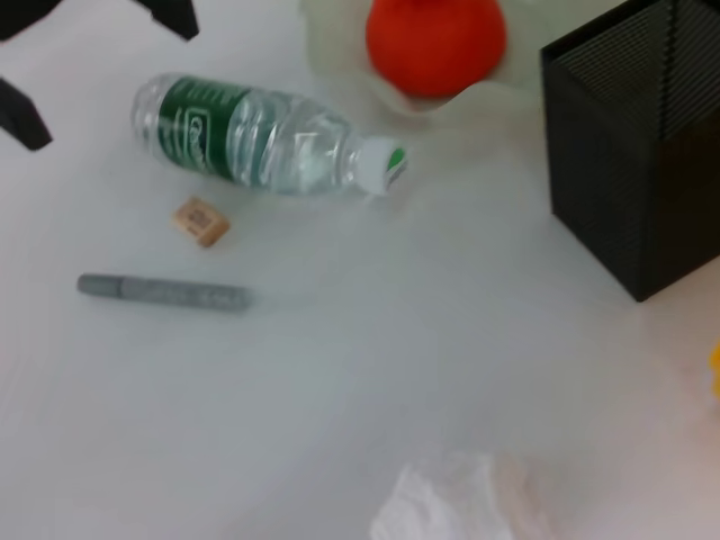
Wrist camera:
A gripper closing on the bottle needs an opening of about 2.2 in.
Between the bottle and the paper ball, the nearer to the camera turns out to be the paper ball.
